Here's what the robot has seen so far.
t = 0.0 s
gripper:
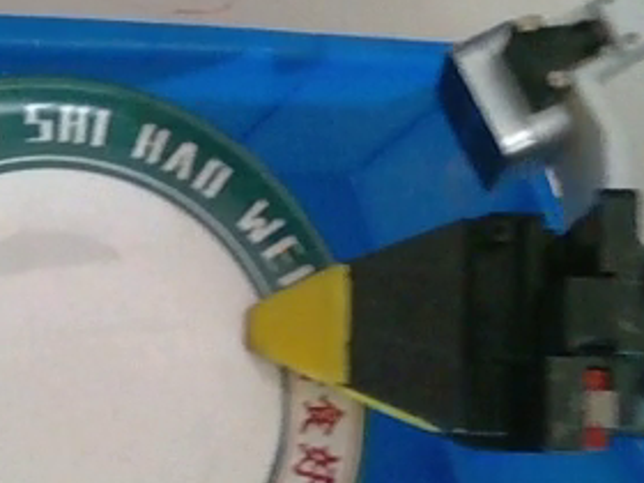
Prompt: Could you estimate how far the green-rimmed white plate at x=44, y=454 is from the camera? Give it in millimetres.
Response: 245

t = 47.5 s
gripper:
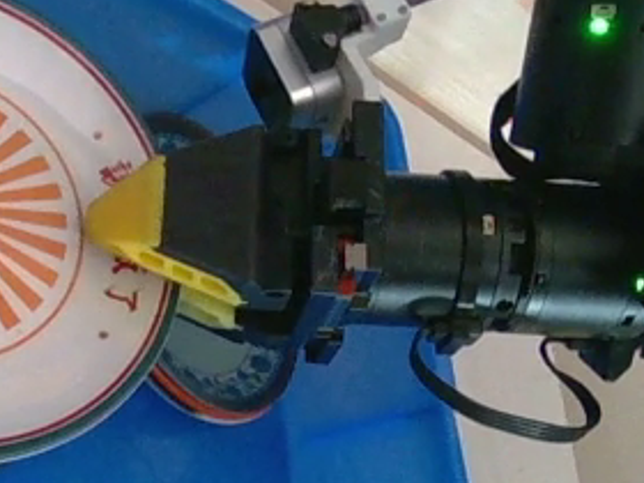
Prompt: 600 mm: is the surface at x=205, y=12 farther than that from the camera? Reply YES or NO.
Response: NO

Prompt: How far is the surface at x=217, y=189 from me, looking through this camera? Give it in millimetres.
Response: 310

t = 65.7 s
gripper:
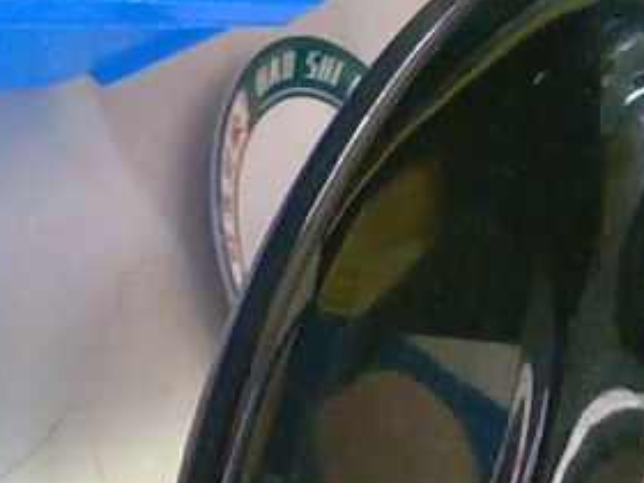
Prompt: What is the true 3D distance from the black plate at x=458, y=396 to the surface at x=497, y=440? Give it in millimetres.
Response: 16

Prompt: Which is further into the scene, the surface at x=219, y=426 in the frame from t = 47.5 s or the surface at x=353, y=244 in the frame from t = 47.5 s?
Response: surface at x=219, y=426 in the frame from t = 47.5 s

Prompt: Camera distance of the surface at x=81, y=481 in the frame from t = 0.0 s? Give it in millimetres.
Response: 247

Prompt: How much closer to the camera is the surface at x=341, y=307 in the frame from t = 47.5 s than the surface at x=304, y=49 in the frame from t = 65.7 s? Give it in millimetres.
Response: 77

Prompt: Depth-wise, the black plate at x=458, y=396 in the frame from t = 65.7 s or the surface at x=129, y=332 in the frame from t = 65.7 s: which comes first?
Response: black plate at x=458, y=396 in the frame from t = 65.7 s

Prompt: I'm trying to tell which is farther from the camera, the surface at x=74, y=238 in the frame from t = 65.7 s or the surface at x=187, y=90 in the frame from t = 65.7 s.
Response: surface at x=187, y=90 in the frame from t = 65.7 s

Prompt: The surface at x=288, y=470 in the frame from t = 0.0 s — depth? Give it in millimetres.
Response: 268

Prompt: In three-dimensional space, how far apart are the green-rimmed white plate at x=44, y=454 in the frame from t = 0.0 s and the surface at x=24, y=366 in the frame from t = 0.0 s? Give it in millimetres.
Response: 26

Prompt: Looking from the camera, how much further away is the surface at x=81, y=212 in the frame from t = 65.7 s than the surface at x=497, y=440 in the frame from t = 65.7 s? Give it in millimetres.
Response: 108

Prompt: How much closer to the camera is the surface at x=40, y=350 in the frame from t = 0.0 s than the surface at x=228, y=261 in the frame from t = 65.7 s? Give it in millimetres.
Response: 60

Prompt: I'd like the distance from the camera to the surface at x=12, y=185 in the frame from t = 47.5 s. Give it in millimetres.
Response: 318

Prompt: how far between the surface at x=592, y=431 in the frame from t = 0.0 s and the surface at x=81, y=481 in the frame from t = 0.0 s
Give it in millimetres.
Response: 136

